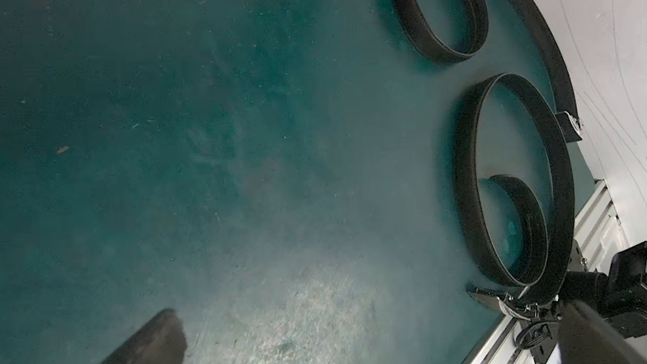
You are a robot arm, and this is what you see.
(1) How far is the strap at pixel [538, 271] from my fingertips in mm?
Solution: Around 442 millimeters.
